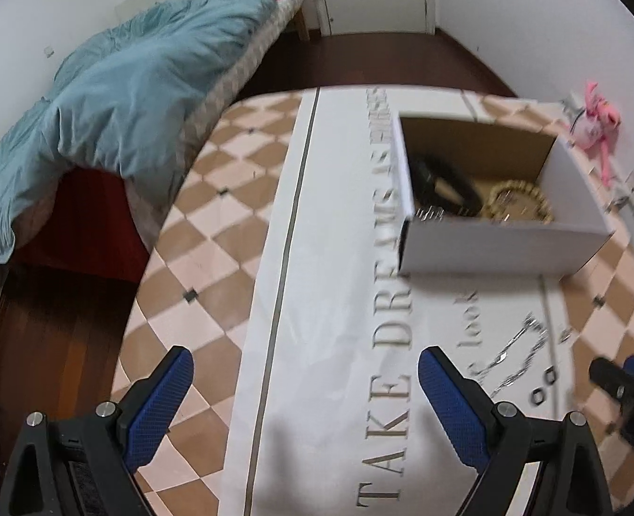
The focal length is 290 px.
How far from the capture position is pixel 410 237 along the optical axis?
0.582 feet

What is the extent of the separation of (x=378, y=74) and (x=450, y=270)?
4.979 ft

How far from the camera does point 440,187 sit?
25.9cm

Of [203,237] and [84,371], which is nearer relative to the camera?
[203,237]

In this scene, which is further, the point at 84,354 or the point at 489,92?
the point at 489,92

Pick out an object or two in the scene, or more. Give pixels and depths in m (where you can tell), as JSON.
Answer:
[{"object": "silver chain", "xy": [514, 360]}, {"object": "open white cardboard box", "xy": [490, 248], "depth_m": 0.174}, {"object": "blue quilt", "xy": [113, 100], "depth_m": 0.280}]

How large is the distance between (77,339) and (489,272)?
114.9 cm

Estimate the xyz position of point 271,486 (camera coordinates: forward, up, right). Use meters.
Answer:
(0.149, -0.155, -0.029)

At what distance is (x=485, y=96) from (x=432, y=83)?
113.8 centimetres

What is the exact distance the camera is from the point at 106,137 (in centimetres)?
28.5

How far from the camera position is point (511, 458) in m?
0.05

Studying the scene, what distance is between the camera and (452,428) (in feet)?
0.25

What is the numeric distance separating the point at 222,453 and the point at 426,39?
2.56 meters

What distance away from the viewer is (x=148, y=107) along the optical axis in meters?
0.30

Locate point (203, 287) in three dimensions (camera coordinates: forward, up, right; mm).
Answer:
(240, -25, -100)

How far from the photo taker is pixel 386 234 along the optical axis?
24.3cm

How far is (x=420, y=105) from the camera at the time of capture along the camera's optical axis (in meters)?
0.34

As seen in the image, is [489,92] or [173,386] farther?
[489,92]
